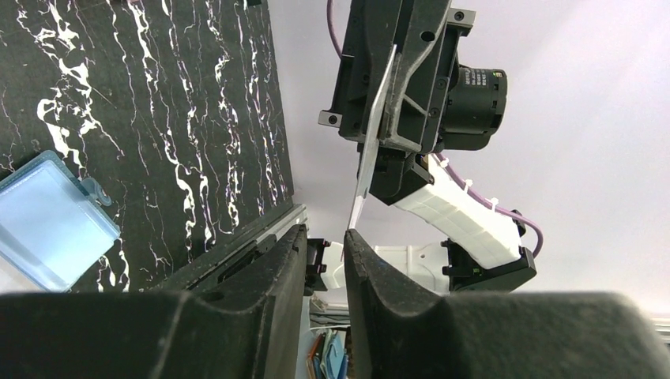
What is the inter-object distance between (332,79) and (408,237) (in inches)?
16.04

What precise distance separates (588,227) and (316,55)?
2.252 feet

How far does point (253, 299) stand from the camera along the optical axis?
0.072 meters

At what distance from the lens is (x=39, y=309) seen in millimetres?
33

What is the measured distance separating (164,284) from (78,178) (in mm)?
165

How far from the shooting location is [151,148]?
408 mm

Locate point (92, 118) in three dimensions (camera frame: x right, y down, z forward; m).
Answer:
(-0.235, -0.075, 0.336)

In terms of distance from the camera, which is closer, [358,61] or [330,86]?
[358,61]

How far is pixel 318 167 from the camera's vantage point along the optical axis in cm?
83.3

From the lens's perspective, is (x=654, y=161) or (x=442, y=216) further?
(x=654, y=161)

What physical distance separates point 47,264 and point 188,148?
0.229m

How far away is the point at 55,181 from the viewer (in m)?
0.285

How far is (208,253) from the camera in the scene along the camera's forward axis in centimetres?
50.6

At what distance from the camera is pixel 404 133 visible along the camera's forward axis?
0.686 feet

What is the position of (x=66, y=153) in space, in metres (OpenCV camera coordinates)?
(-0.241, -0.036, 0.310)

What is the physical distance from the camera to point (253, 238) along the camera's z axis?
634 mm

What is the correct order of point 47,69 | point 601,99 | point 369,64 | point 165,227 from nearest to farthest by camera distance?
1. point 369,64
2. point 47,69
3. point 165,227
4. point 601,99

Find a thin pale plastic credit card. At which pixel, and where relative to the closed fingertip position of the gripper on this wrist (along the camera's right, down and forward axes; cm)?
(373, 134), offset (2.8, -5.2, 5.0)
